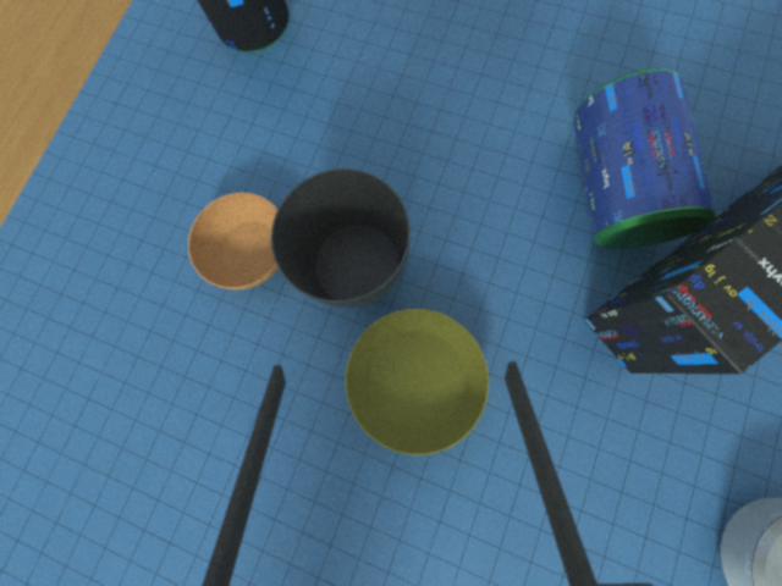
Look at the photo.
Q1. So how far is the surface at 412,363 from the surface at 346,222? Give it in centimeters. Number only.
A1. 12.9

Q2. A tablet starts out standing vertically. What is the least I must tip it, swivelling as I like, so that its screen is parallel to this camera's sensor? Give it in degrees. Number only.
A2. 78

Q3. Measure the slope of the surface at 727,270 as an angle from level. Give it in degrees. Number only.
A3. 0

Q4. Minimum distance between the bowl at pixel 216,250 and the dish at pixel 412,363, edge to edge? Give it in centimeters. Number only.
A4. 8.7

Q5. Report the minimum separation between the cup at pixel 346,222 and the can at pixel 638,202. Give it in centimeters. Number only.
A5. 13.9

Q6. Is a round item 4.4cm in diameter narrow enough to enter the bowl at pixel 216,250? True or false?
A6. True

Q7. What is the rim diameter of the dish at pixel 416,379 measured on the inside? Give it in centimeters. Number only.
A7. 10.1

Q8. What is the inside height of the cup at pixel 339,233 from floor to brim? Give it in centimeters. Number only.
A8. 7.5

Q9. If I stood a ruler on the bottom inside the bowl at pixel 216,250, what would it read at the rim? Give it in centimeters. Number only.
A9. 2.5

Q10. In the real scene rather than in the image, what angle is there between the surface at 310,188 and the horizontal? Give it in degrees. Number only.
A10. 87

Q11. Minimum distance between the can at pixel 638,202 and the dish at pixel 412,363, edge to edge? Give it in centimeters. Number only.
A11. 11.9

